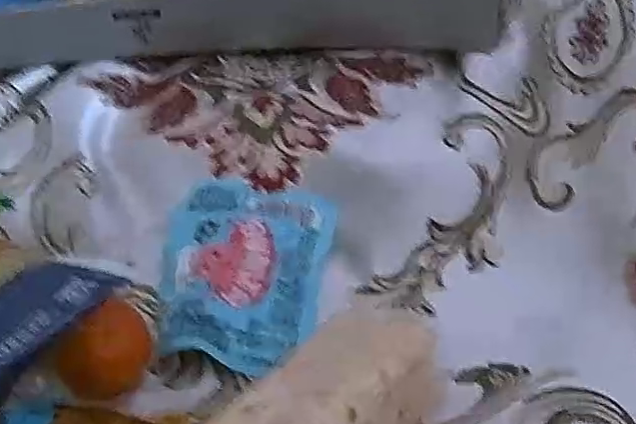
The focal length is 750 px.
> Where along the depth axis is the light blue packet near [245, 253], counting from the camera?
287 mm
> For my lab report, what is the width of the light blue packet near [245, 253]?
61 mm
